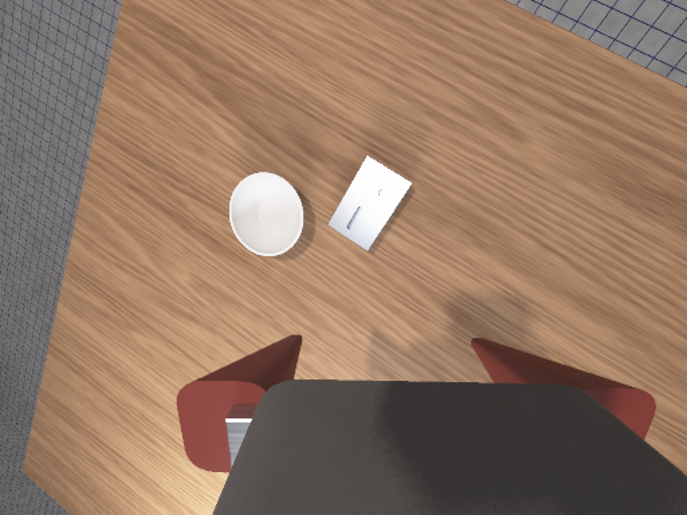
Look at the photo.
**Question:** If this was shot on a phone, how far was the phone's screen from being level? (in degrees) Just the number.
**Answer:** 18

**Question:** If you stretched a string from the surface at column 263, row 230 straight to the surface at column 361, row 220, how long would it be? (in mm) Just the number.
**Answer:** 118

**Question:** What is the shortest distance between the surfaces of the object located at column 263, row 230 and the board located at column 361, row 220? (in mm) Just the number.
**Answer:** 24

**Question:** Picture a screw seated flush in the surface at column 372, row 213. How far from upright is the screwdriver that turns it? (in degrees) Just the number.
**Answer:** 0

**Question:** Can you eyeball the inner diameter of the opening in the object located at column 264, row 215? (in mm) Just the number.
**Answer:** 79

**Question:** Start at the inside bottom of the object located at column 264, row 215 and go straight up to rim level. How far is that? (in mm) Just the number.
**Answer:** 25

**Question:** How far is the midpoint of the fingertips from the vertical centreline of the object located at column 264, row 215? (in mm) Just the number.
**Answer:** 147

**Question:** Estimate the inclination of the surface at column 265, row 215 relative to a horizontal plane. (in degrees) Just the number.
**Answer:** 2

